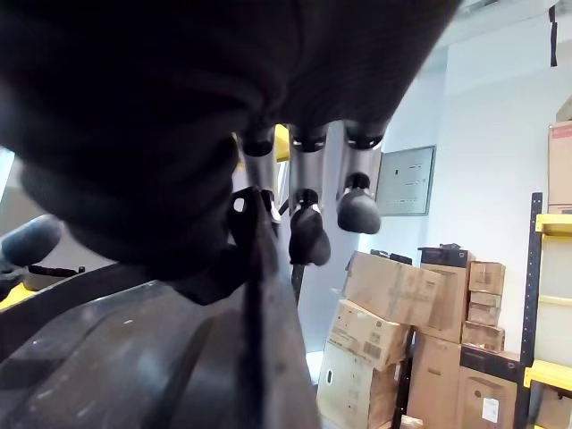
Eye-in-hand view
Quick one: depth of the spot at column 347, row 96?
85 mm
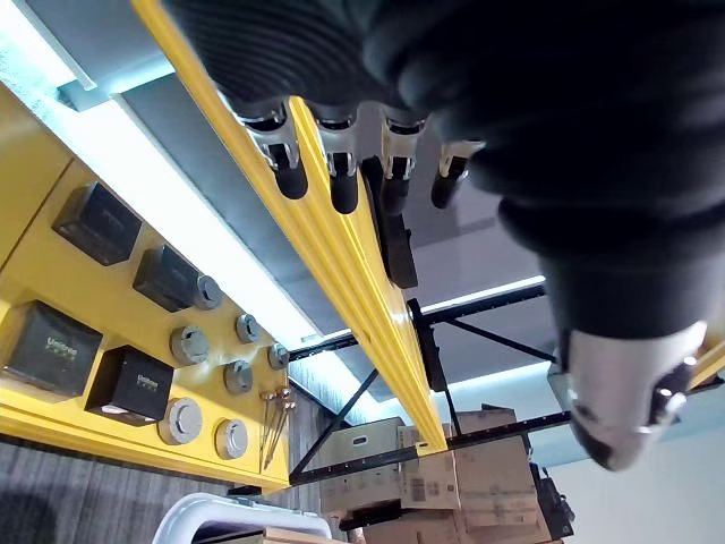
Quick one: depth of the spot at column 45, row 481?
647 mm
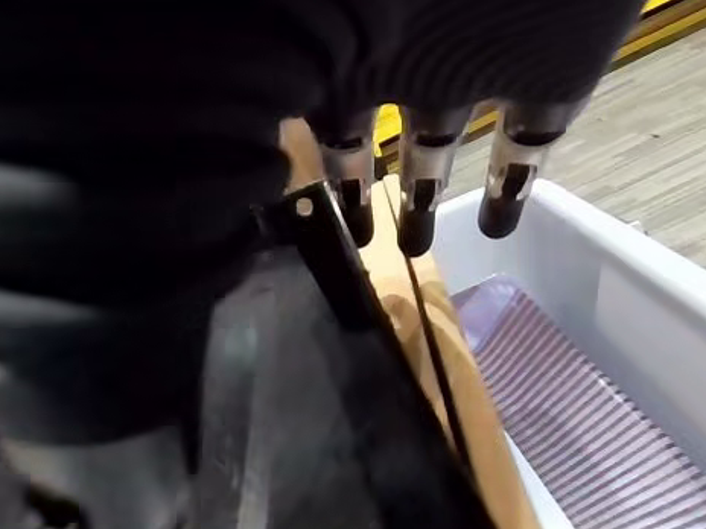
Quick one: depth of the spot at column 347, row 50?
68 mm
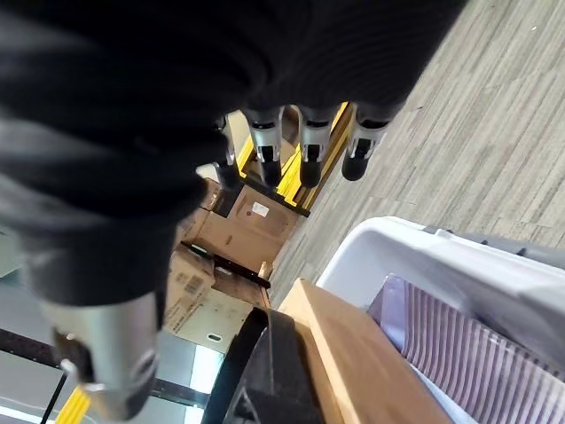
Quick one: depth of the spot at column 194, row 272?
1394 mm
